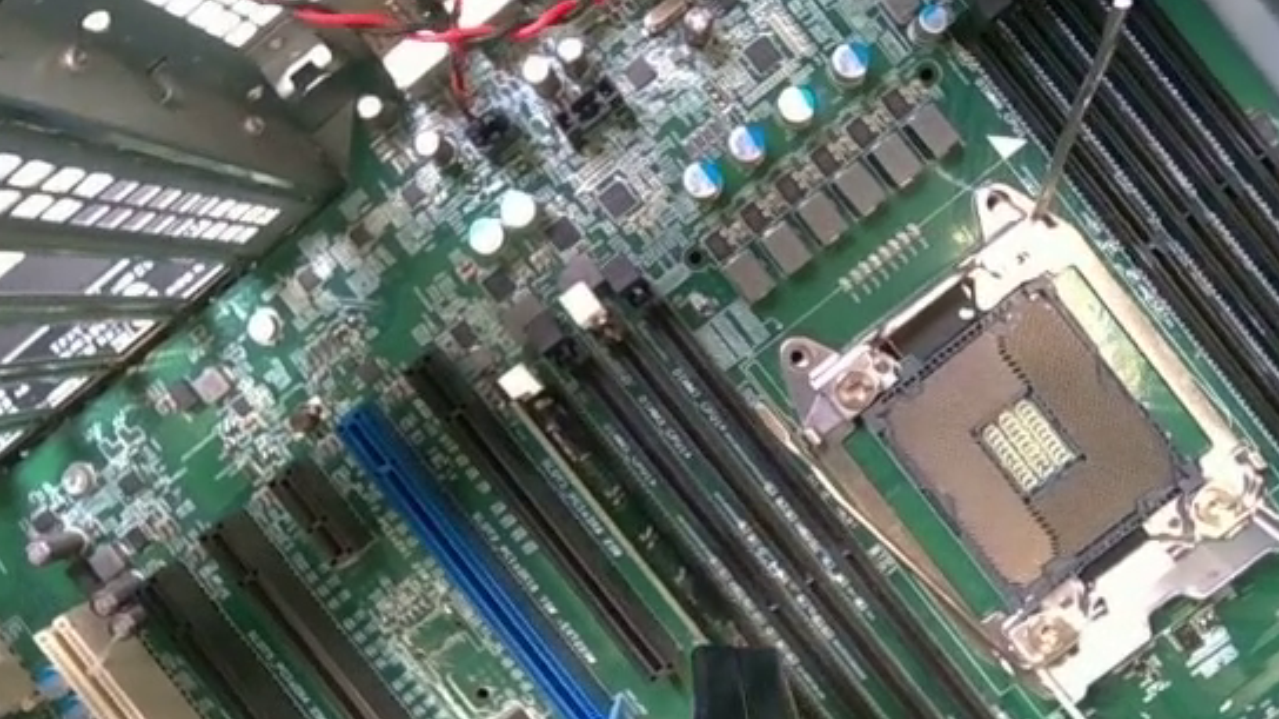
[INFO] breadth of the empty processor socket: 5.0 centimetres
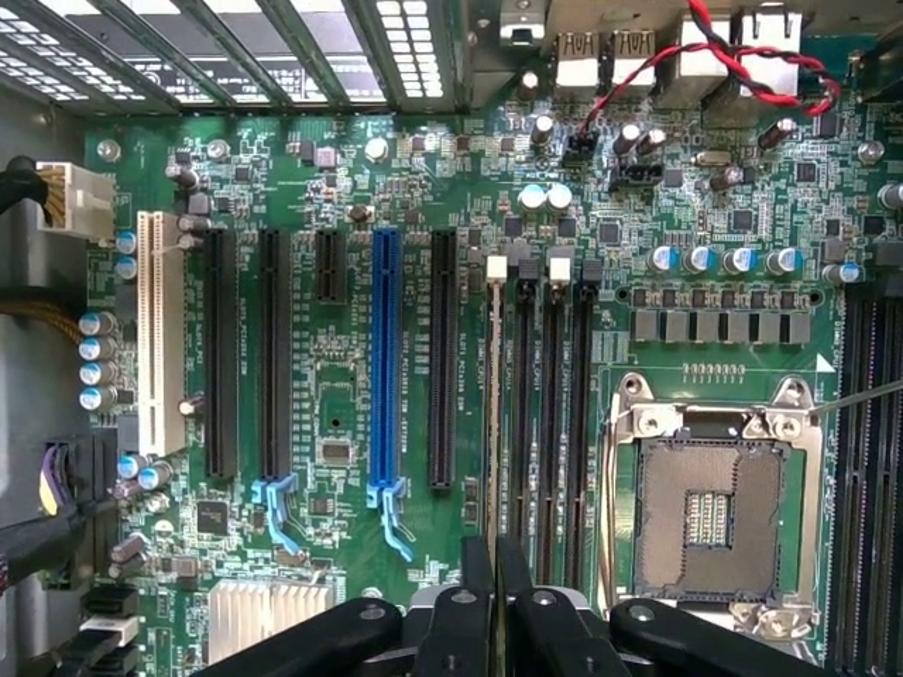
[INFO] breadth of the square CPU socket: 5.1 centimetres
